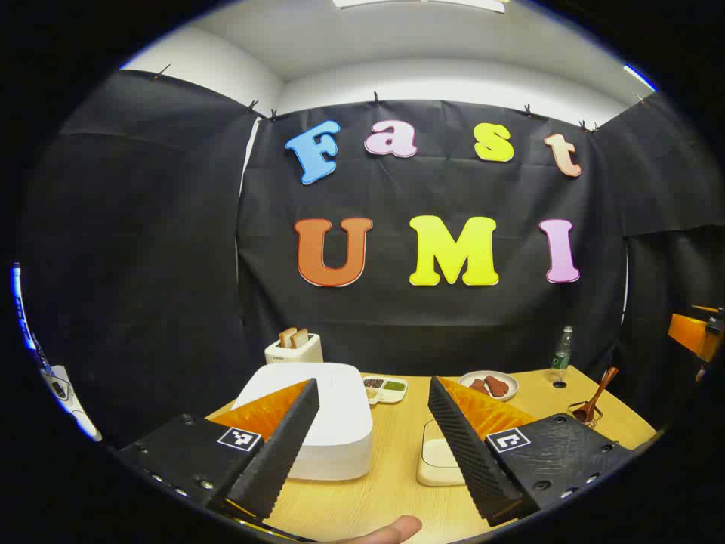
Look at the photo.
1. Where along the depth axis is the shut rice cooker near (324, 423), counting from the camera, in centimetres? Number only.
27.3
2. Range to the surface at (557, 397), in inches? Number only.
16.2
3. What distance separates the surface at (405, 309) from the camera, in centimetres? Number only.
83.4
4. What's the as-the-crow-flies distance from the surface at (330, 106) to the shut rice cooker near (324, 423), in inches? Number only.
50.3
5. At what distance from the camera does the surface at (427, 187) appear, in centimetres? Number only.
81.6
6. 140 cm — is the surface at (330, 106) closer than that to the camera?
yes
